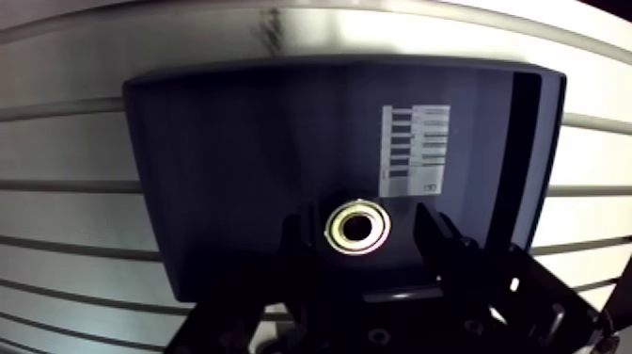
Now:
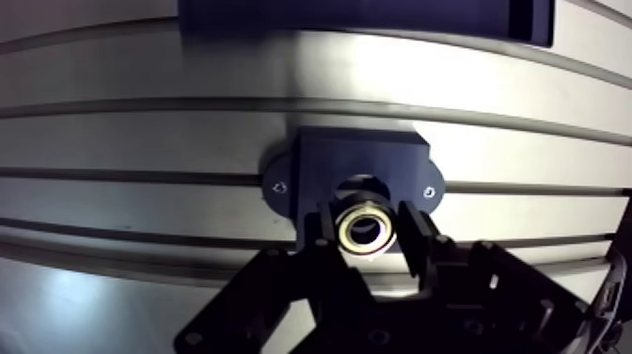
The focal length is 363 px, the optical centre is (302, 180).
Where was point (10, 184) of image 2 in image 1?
[42, 332]
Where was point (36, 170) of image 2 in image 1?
[64, 328]
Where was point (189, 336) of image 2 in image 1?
on the gripper
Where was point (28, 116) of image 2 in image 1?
[49, 295]
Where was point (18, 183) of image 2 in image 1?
[49, 333]
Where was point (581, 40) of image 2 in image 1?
[562, 226]
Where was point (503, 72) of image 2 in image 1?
hidden
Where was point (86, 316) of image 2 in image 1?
out of view
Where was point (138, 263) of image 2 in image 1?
out of view
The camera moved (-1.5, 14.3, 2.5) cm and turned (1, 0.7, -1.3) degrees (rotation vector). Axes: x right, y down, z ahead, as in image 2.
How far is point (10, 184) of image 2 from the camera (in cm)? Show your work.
Match in image 1: (42, 332)
Lens distortion: too large to triangulate
Depth by eye ≈ 22.8 cm
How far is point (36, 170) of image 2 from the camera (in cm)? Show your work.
Match in image 1: (64, 328)
Lens distortion: too large to triangulate
Depth by eye ≈ 22.8 cm
